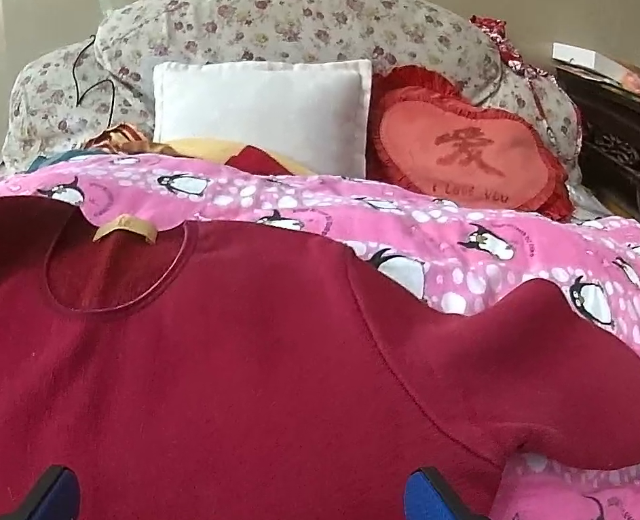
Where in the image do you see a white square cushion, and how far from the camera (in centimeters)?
(263, 112), 69.3 centimeters

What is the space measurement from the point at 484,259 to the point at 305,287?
6.94 inches

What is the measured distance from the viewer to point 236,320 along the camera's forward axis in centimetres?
22.1

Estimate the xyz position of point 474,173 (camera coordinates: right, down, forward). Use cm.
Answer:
(27.8, -16.3, 70.5)

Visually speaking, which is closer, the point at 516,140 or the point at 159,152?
the point at 159,152

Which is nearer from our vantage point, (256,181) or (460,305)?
(460,305)

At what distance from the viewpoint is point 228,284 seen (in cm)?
24.0

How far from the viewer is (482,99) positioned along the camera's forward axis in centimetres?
84.6

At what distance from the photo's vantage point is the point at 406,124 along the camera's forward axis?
0.770 m

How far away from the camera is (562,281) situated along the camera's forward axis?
32.1 centimetres

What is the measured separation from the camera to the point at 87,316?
21.0 cm

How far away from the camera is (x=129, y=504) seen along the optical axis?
0.143 meters

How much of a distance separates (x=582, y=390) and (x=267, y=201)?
12.35 inches

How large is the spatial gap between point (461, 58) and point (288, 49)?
0.371 metres

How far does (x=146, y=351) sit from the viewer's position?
0.200m

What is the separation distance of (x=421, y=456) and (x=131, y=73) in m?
0.885

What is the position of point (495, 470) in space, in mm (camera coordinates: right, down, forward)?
(74, 77, 142)

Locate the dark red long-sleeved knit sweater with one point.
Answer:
(233, 431)

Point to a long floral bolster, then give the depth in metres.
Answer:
(287, 20), 0.769 metres

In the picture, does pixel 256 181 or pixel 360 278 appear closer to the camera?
pixel 360 278
